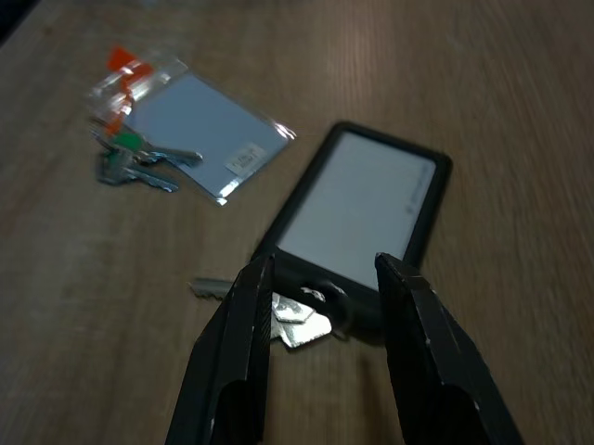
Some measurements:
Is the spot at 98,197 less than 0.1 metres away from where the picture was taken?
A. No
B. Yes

A

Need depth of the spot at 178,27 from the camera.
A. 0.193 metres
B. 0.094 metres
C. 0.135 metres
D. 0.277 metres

D

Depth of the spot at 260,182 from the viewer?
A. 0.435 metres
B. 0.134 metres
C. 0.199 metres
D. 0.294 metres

C

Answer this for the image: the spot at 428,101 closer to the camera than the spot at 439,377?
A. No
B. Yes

A

